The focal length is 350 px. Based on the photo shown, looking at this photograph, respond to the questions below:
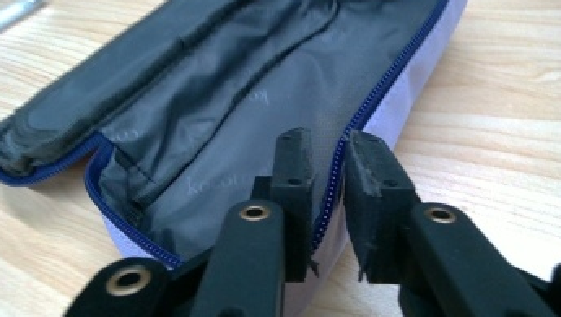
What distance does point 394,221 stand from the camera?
0.075 meters

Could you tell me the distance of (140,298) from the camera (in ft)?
0.185

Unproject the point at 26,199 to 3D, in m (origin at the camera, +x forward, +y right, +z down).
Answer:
(0.185, -0.128, 0.020)

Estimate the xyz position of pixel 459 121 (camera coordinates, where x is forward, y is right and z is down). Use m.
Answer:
(0.174, 0.091, -0.019)

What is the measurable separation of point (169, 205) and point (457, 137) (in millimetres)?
139

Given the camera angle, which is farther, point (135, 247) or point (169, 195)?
point (169, 195)

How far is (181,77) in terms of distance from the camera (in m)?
0.198

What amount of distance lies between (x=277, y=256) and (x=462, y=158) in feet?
0.436

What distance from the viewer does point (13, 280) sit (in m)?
0.159

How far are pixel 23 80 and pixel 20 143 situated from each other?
0.093 meters

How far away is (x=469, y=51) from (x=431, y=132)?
71mm

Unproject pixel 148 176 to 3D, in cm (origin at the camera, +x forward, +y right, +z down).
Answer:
(17.3, -6.3, 0.8)

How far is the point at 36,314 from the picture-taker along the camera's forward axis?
0.485 ft

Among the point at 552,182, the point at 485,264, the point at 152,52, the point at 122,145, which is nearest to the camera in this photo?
the point at 485,264

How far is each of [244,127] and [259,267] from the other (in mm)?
126

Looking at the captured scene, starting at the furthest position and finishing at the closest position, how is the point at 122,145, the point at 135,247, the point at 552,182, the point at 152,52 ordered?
the point at 152,52 → the point at 122,145 → the point at 552,182 → the point at 135,247

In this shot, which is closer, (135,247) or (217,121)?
(135,247)

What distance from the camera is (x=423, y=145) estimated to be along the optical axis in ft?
0.553

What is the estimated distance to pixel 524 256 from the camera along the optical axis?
0.131 m

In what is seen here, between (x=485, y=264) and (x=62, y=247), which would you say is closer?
(x=485, y=264)

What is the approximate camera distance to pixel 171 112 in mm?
191

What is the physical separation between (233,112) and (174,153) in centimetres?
3.6

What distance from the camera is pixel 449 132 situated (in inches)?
6.73
